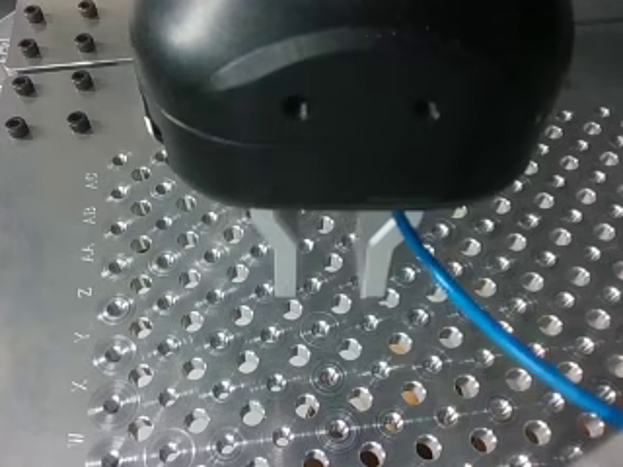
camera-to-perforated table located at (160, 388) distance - 21.7 cm
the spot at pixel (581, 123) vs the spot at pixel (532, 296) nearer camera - The spot at pixel (532, 296)
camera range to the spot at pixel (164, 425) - 20.9 cm
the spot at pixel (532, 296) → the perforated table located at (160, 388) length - 15.2 cm
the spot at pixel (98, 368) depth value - 22.0 cm
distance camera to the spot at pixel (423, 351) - 22.9 cm
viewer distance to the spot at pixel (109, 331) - 22.9 cm
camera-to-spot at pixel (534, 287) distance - 24.8 cm
